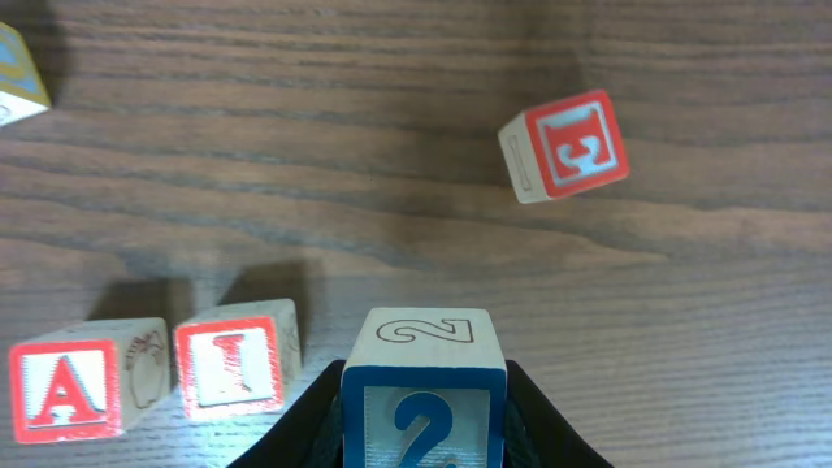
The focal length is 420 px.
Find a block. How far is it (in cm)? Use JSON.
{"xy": [423, 382], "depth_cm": 7.5}
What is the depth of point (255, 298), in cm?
15.8
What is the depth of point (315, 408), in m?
0.070
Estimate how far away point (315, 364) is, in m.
0.161
